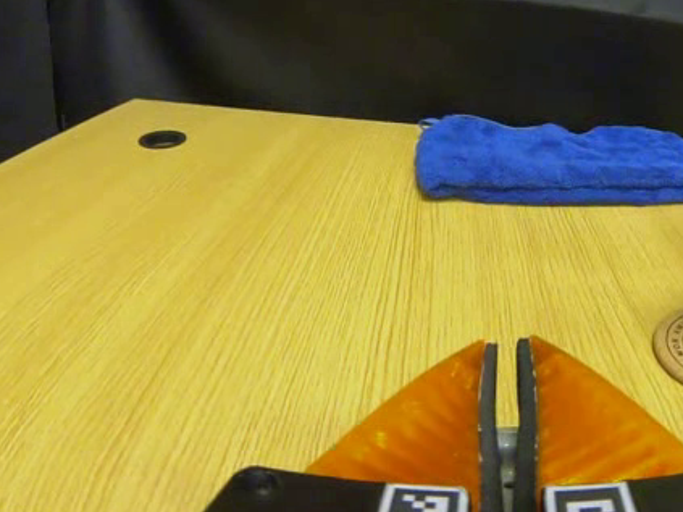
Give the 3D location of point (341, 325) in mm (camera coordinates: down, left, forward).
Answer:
(45, 2, 293)

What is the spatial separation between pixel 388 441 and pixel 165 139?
52.9 centimetres

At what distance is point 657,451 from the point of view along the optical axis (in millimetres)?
88

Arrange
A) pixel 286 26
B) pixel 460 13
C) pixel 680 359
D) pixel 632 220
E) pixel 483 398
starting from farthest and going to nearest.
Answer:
pixel 286 26 > pixel 460 13 > pixel 632 220 > pixel 680 359 > pixel 483 398

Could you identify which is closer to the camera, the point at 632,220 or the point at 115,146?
the point at 632,220

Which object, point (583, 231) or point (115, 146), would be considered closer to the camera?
point (583, 231)

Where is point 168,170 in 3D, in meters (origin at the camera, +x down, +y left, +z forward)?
(-0.083, 0.172, 0.483)

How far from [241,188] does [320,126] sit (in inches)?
8.14

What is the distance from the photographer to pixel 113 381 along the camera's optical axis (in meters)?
0.243

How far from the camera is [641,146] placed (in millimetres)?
460

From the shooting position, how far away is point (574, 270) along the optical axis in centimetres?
33.3

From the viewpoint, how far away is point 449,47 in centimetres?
54.8

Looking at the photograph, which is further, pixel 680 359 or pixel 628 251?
pixel 628 251

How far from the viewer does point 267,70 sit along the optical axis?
64.5cm

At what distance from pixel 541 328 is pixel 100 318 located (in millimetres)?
257

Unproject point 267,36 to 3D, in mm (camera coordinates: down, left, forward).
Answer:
(-310, 112, 617)

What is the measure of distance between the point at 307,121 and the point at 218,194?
0.793 feet

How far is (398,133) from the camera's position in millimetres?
595

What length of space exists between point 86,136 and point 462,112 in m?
0.466

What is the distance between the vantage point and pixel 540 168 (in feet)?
1.413

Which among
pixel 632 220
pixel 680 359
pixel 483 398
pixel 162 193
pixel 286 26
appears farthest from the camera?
pixel 286 26

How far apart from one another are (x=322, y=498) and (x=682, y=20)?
62.0 centimetres

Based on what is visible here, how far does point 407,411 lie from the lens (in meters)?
0.123
